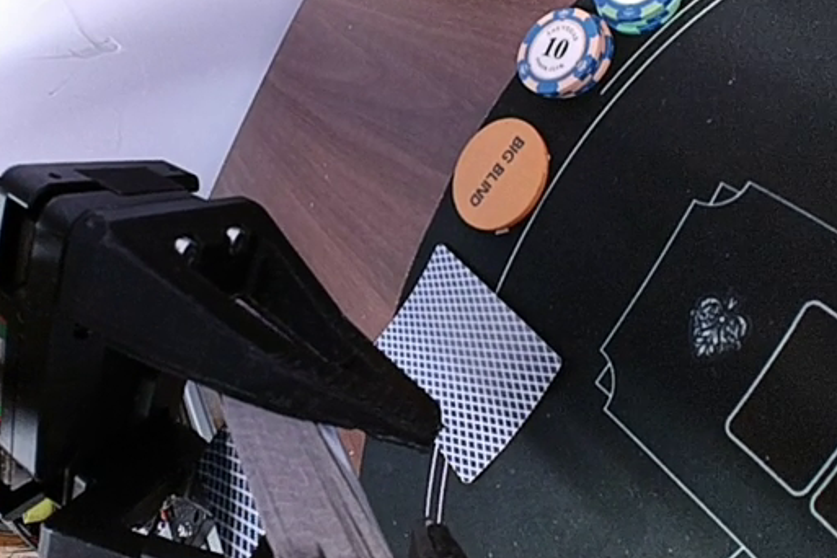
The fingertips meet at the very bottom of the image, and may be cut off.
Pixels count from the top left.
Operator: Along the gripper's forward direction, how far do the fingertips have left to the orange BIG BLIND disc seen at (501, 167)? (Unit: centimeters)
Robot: 15.3 cm in the pointing direction.
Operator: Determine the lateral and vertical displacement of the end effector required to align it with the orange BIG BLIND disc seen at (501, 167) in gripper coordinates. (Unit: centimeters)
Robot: It's 6.0 cm right and 3.0 cm up.
